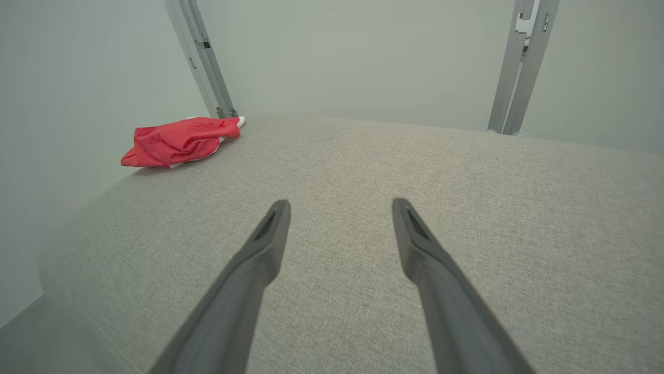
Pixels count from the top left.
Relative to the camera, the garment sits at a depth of 0.403 m.
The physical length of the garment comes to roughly 0.209 m.
